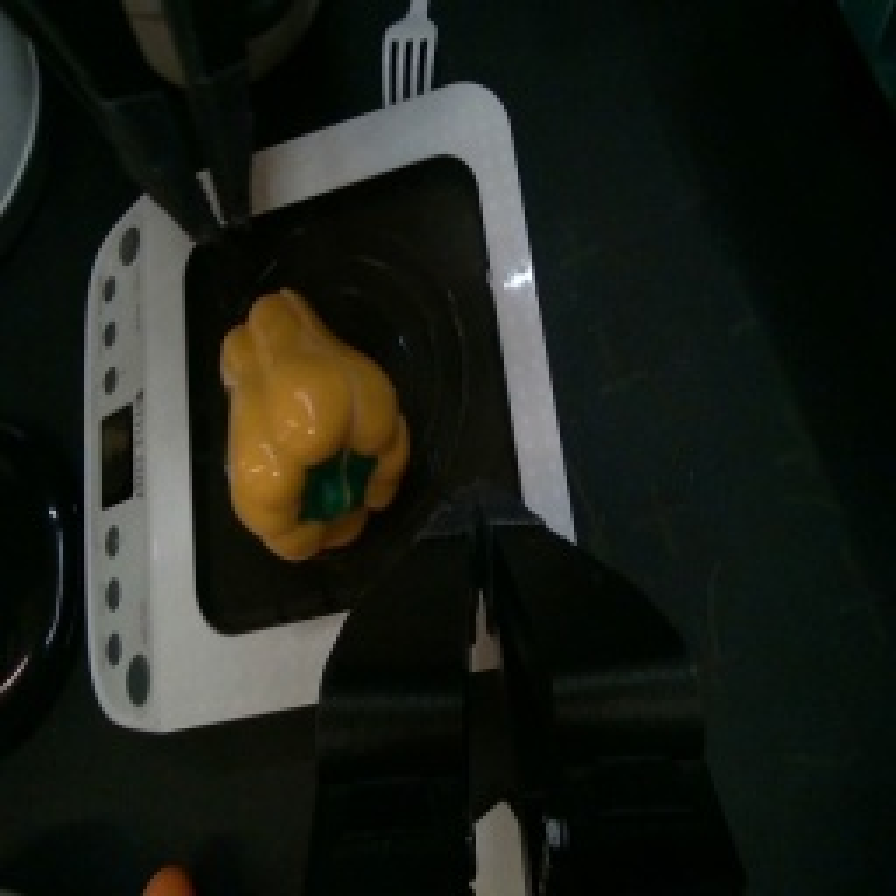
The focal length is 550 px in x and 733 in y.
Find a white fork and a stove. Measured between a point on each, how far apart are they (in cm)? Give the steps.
White fork: at (407, 47), depth ≈ 24.4 cm
Stove: at (516, 281), depth ≈ 18.7 cm
Gap in the image plane ≈ 10.1 cm
Depth gap = 24.4 - 18.7 = 5.7 cm
Total distance = √(gap in the image plane² + depth gap²) = √(10.1² + 5.7²) = 11.6 cm
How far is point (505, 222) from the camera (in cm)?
19.1
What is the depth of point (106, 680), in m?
0.194
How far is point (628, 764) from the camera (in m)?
0.071
